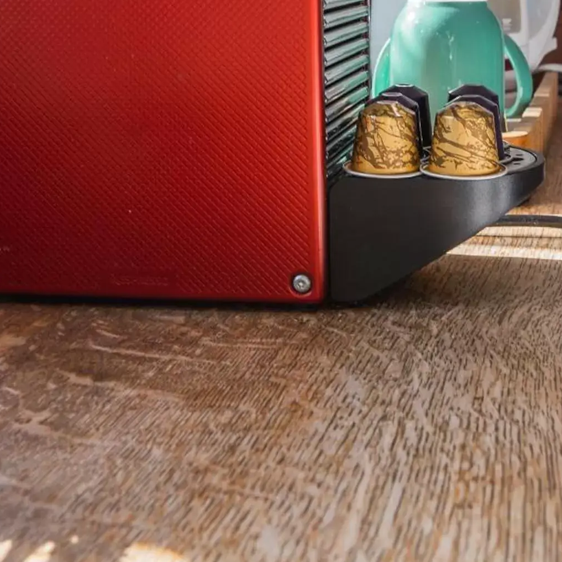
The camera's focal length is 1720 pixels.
<question>For the log: distance between the mint green mug seen at (451, 51) and the black capsule holder tray seen at (413, 221)? Round it.</question>
<answer>The segment joining the mint green mug seen at (451, 51) and the black capsule holder tray seen at (413, 221) has a length of 0.27 meters.</answer>
<question>For the log: distance between the spot at (439, 29) and the red coffee machine seen at (184, 37)? Round it.</question>
<answer>The segment joining the spot at (439, 29) and the red coffee machine seen at (184, 37) has a length of 0.29 meters.</answer>
<question>For the log: distance between the spot at (166, 174) and the spot at (548, 235)? Round it.</question>
<answer>The segment joining the spot at (166, 174) and the spot at (548, 235) has a length of 0.23 meters.</answer>
<question>If I'm looking through this camera, how far away is the spot at (548, 235)? Round it.</question>
<answer>Along the camera's viewing axis, the spot at (548, 235) is 0.89 meters out.</answer>
<question>Identify the one closer to the camera: the black capsule holder tray seen at (413, 221) or the mint green mug.</question>
<answer>Measured from the camera, the closer of the black capsule holder tray seen at (413, 221) and the mint green mug is the black capsule holder tray.</answer>
<question>the depth at the red coffee machine? Round it.</question>
<answer>The camera is separated from the red coffee machine by 0.77 meters.</answer>
<question>What's the front-to-back distance from the spot at (42, 99) to the spot at (439, 29), relative to the camera? Round it.</question>
<answer>The depth offset of the spot at (439, 29) relative to the spot at (42, 99) is 0.25 meters.</answer>
